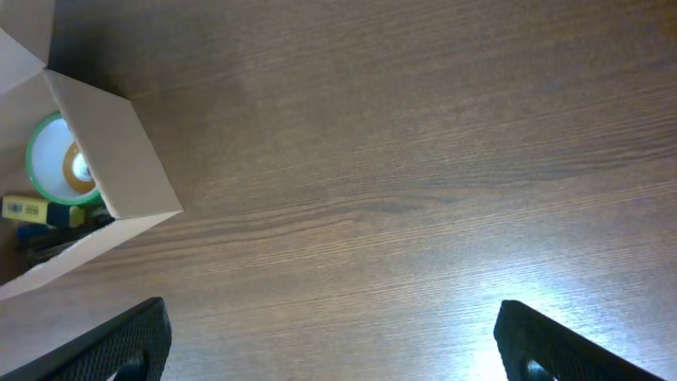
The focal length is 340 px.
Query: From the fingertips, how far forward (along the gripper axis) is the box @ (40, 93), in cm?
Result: 23.6 cm
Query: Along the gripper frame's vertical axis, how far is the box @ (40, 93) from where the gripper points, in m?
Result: up: 0.023 m
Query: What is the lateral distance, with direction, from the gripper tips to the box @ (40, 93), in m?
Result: left: 0.263 m
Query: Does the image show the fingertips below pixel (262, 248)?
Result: yes
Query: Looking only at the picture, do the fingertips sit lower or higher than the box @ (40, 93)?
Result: lower
